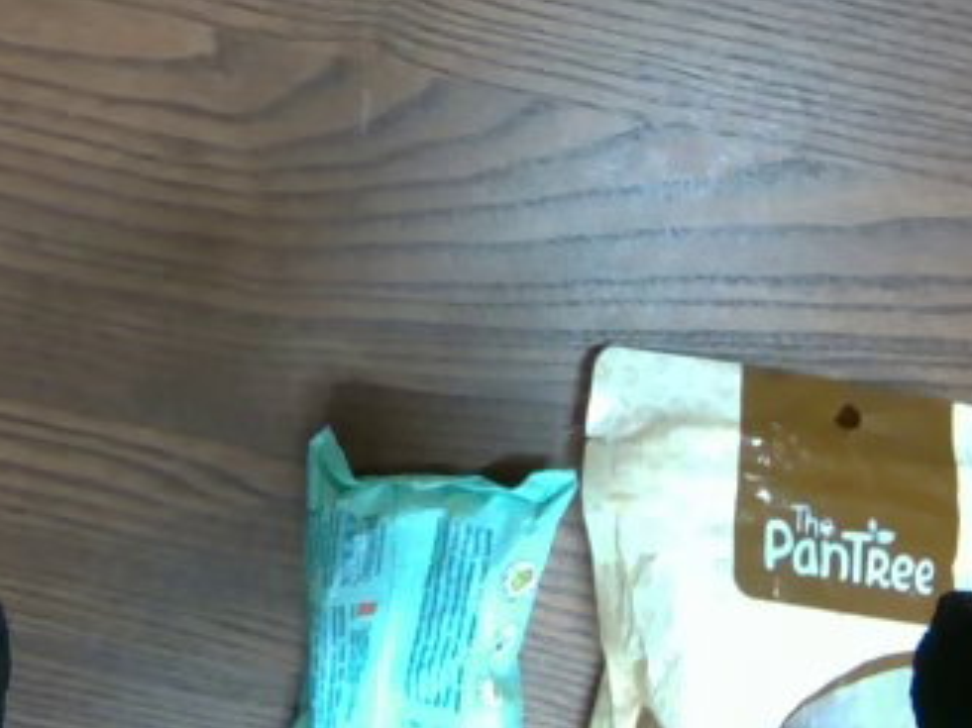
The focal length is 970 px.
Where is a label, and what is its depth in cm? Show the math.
Location: (848, 459)
Edges: (832, 611), (860, 387)
Span in the image = √((860 - 832)² + (611 - 387)²) = 226 px
Actual span ≈ 6.7 cm
Distance from the camera = focal length × actual span / span in the image = 970 × 6.7 / 226 = 28.8 cm
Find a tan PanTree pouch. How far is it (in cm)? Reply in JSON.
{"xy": [801, 500], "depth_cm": 27.4}
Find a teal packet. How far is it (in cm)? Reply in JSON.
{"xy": [426, 545], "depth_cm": 26.7}
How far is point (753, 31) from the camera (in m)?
0.290
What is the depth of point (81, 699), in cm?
29.9
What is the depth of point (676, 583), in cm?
26.6
